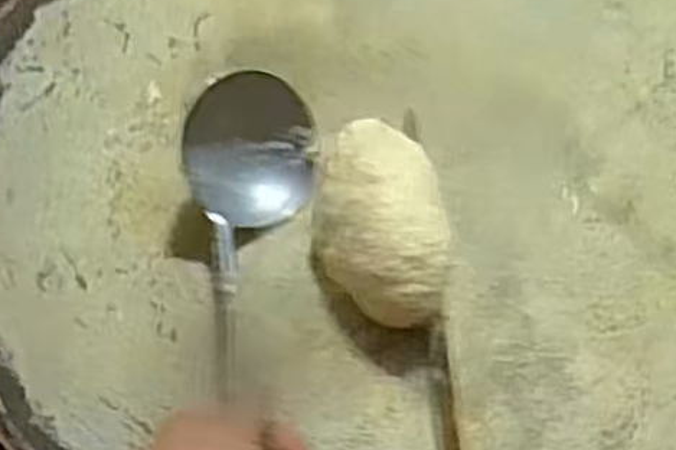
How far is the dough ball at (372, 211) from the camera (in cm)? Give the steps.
Edge pixels: (381, 120), (381, 326)
Physical size ≈ 12.2 cm
Apparent size = 326 - 120 = 206 px
Focal length ≈ 890 px
Distance from the camera = focal length × physical size / apparent size = 890 × 12.2 / 206 = 52.7 cm
